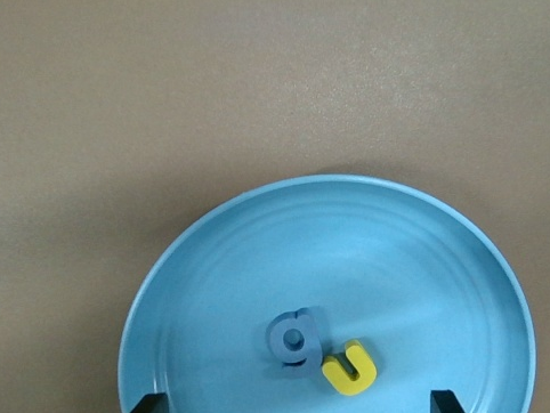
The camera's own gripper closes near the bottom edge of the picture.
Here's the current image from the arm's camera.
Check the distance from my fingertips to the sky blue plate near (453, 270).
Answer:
approximately 3.9 inches
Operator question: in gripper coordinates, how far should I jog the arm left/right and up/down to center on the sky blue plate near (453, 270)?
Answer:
right by 2.9 inches, up by 1.4 inches
